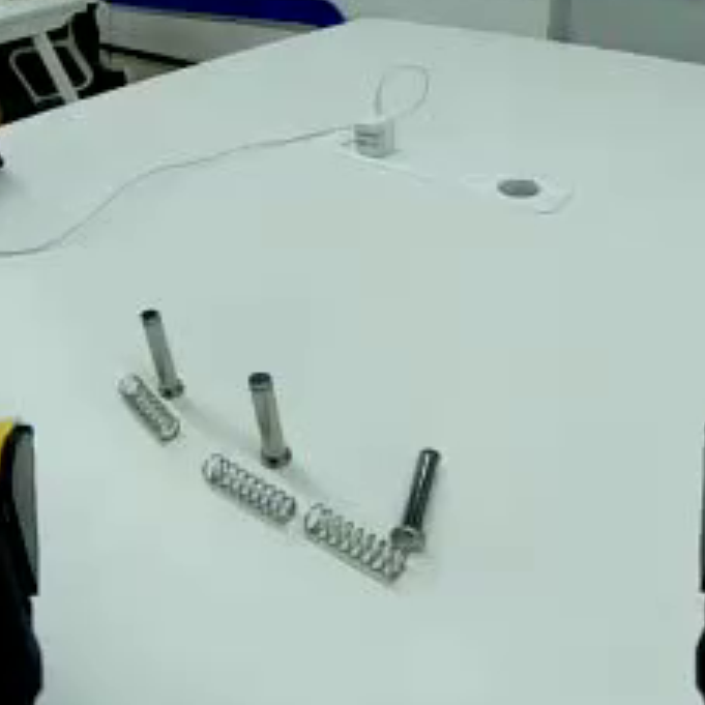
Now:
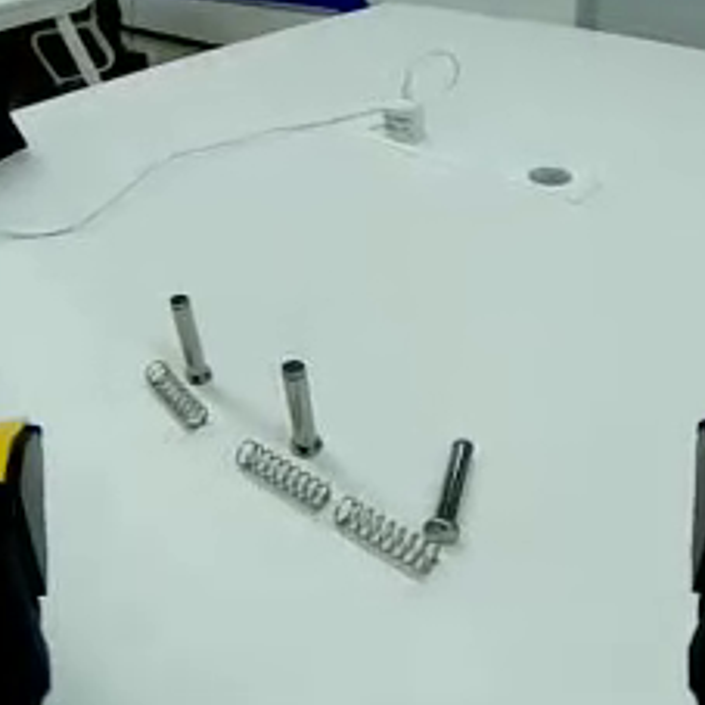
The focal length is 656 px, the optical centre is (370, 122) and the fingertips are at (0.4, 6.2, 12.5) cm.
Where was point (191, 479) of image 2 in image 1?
[163, 491]
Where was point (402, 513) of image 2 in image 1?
[370, 521]
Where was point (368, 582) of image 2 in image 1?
[340, 588]
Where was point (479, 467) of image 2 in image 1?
[446, 475]
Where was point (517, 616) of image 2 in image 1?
[488, 621]
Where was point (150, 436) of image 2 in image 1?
[124, 448]
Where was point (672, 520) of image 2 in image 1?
[669, 523]
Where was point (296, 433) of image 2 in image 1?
[265, 444]
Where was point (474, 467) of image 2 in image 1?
[440, 475]
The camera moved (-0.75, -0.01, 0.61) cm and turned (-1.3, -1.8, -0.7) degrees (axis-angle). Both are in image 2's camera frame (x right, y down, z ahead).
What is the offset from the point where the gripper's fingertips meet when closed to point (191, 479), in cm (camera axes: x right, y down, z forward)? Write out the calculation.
In image 1: (163, 491)
Lens distortion: too large to triangulate
Depth ≈ 28.7 cm
Right of the camera ≈ -9.1 cm
Down from the camera ≈ 18.0 cm
Offset = (right, down, depth) − fingertips = (-9.1, 18.0, 28.7) − (0.4, 6.2, 12.5) = (-9.5, 11.8, 16.2) cm
Between the fingers? no
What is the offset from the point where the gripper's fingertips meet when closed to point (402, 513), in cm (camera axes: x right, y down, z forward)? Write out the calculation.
In image 1: (370, 521)
Lens distortion: too large to triangulate
Depth ≈ 26.7 cm
Right of the camera ≈ 1.5 cm
Down from the camera ≈ 18.3 cm
Offset = (right, down, depth) − fingertips = (1.5, 18.3, 26.7) − (0.4, 6.2, 12.5) = (1.1, 12.1, 14.2) cm
Between the fingers? no
